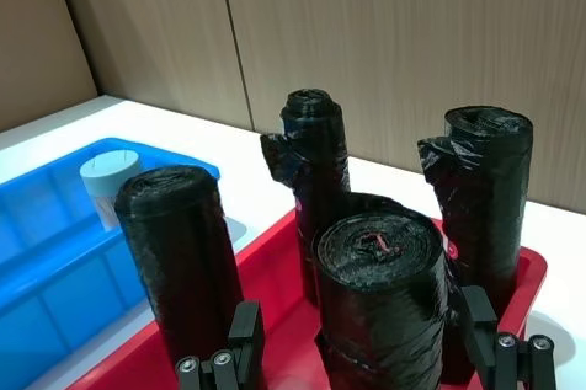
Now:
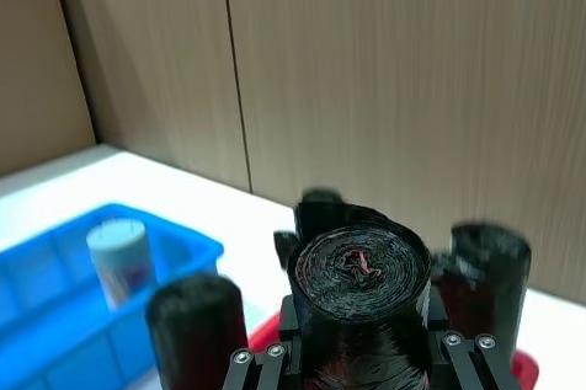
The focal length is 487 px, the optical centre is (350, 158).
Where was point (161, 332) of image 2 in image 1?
[133, 222]
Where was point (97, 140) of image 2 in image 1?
[99, 92]
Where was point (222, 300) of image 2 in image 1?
[194, 188]
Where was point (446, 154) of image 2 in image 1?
[448, 67]
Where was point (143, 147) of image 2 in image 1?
[144, 95]
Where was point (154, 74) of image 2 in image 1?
[147, 14]
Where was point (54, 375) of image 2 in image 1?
[49, 295]
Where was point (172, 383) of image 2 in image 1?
[152, 279]
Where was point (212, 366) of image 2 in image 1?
[191, 258]
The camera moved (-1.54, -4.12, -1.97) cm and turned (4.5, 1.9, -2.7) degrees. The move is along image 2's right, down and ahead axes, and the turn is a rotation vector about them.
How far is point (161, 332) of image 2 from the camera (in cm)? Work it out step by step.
Match in image 1: (133, 222)
Lens distortion: small
Without the rotation = (133, 222) rotated by (-4.5, -1.9, 2.7) degrees = (107, 252)
Disparity in y = 252 − 332 = -80 px
Pixels from centre = 252 − 158 = 94 px
Depth = (focal length × move down − pixels from centre × move ahead) / disparity = (487 × (-4.12) − 94 × (-1.97)) / (-80) = (-2006.44 − (-185.18)) / (-80) = -1821.26 / (-80) = 22.8 cm
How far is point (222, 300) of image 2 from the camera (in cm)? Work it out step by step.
Match in image 1: (194, 188)
Lens distortion: small
Without the rotation = (194, 188) rotated by (-4.5, -1.9, 2.7) degrees = (173, 219)
Disparity in y = 219 − 300 = -81 px
Pixels from centre = 219 − 158 = 61 px
Depth = (focal length × move down − pixels from centre × move ahead) / disparity = (487 × (-4.12) − 61 × (-1.97)) / (-81) = (-2006.44 − (-120.17)) / (-81) = -1886.27 / (-81) = 23.3 cm
